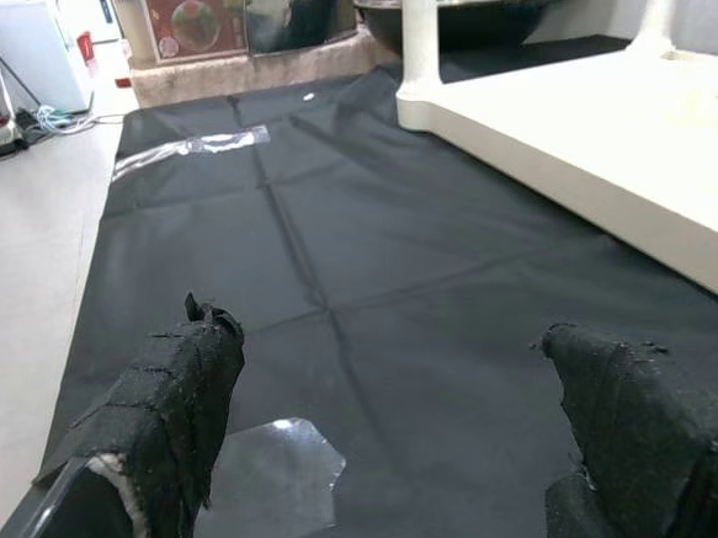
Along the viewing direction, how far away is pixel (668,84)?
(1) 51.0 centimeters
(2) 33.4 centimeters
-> (1) 51.0 centimeters
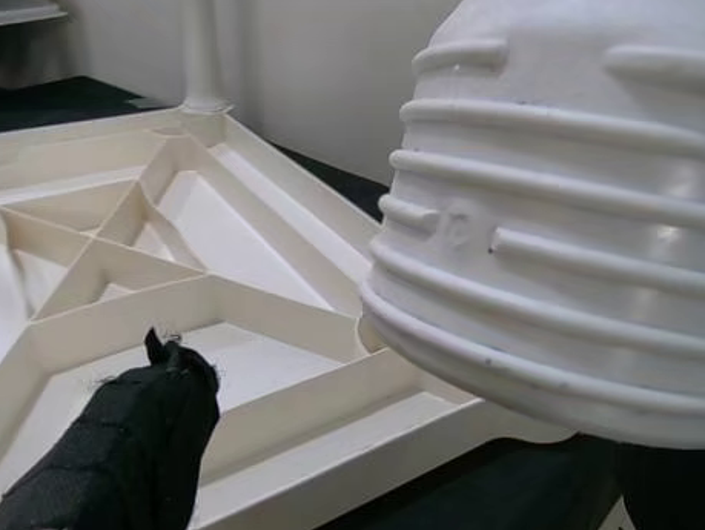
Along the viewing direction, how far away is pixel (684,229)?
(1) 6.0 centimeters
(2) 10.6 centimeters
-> (1) 6.0 centimeters
